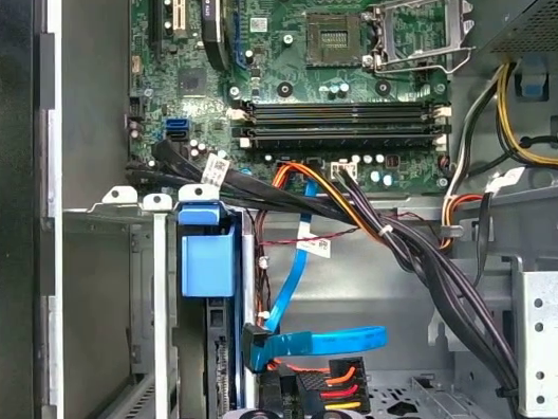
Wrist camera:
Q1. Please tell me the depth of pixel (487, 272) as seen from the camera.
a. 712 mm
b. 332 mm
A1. b. 332 mm

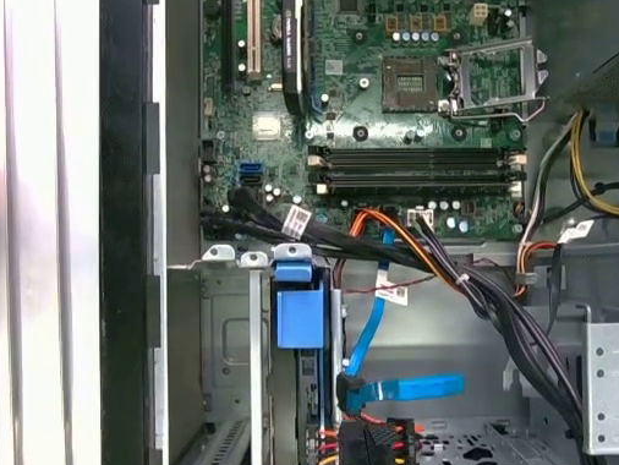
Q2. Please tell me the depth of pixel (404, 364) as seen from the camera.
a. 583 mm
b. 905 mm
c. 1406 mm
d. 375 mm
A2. d. 375 mm

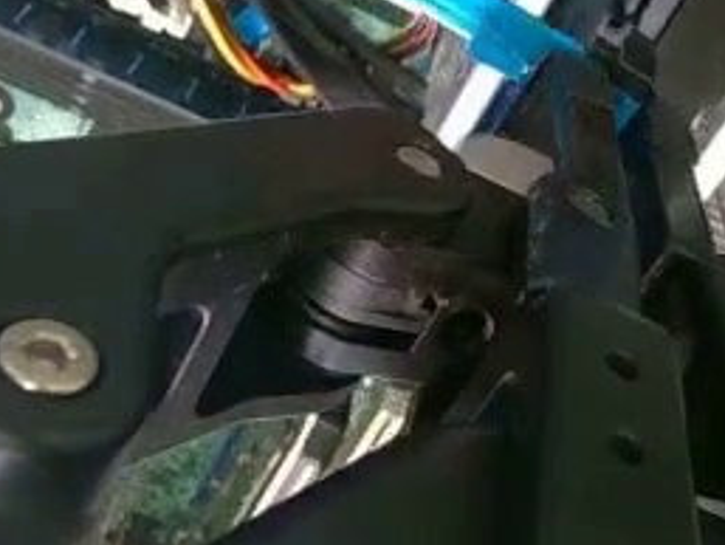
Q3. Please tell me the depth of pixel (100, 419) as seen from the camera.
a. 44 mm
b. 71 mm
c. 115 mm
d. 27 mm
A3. b. 71 mm

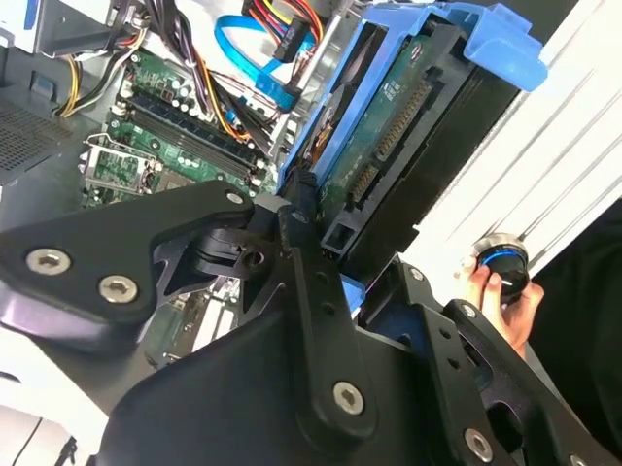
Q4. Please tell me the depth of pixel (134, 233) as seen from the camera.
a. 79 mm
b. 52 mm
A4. a. 79 mm

